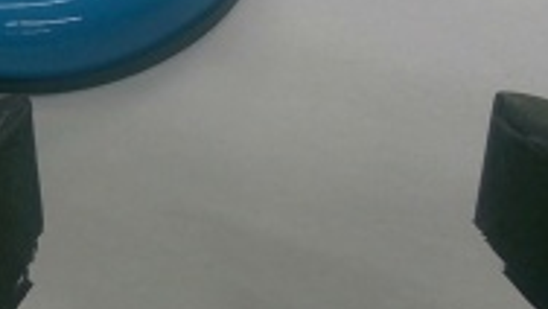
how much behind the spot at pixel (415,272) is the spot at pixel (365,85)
0.030m.
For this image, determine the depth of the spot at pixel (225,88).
0.189m.
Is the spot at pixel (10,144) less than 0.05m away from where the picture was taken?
No.
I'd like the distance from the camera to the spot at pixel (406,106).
0.188m.
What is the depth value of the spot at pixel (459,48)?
0.201m.
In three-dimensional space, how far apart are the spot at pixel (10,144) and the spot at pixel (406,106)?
0.129m.
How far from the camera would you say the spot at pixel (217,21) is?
0.201m.
